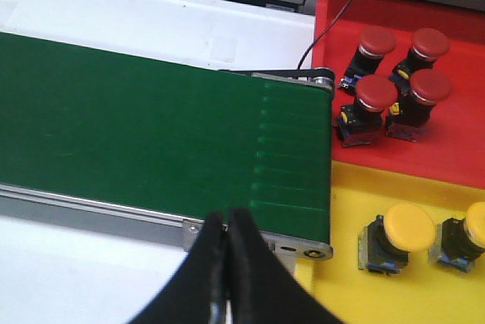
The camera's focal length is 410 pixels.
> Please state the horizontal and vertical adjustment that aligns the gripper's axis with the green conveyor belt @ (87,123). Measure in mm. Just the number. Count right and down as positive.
(-118, 43)
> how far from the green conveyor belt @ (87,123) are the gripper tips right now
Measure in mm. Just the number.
256
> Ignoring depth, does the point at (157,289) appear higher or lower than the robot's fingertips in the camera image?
lower
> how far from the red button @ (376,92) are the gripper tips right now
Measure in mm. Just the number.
295
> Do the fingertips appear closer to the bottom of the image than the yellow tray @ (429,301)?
no
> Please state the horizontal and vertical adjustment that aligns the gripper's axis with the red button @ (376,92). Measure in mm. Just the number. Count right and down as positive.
(133, 27)
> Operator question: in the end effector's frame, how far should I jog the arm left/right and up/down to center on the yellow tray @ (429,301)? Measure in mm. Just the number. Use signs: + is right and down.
(168, 184)
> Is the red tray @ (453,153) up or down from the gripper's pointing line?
down
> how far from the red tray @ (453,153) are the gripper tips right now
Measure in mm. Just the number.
394
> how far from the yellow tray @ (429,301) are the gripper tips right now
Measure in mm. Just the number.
306
